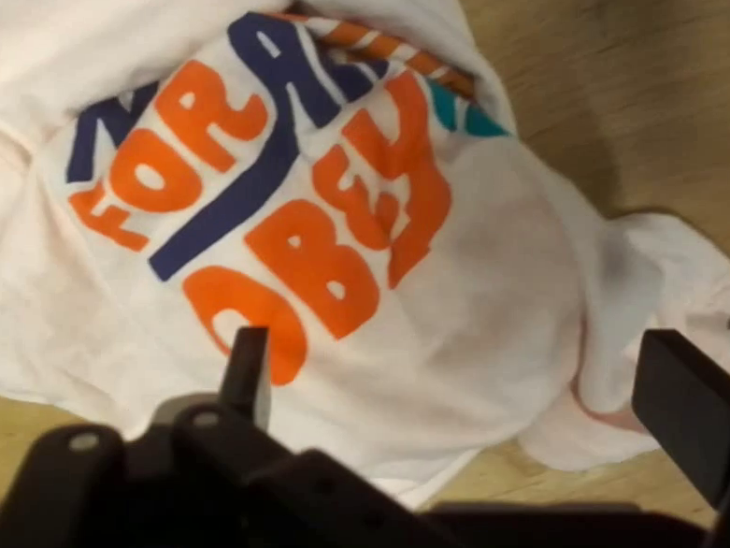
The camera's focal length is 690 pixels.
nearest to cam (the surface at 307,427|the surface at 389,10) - the surface at 389,10
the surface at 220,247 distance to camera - 23.8 cm
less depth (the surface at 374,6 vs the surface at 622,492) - the surface at 374,6
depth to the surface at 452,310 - 24.7 cm
